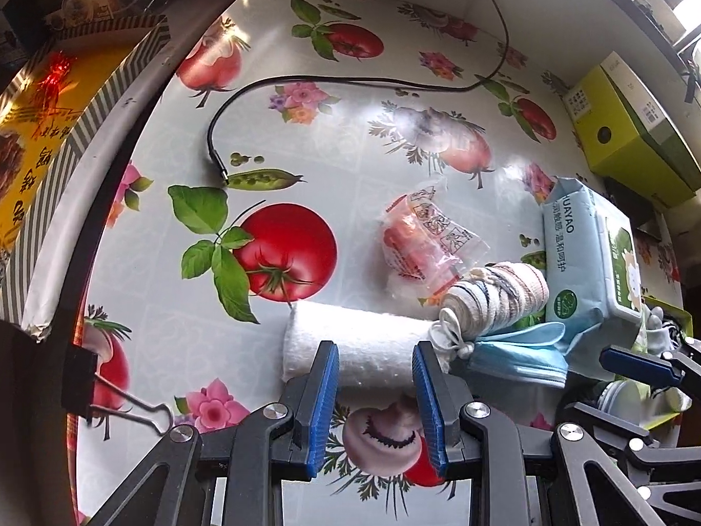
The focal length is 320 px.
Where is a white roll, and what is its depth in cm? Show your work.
Location: (375, 344)
Edge pixels: (348, 385), (360, 311)
Apparent size = sqrt((360 - 348)^2 + (385 - 311)^2) = 75 px
Real size ≈ 4.5 cm
Depth = focal length * real size / apparent size = 320 * 4.5 / 75 = 19.2 cm
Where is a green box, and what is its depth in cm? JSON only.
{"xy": [629, 154], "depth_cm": 29.3}
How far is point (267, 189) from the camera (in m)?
0.208
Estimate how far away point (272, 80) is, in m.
0.232
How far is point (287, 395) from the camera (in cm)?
8.9
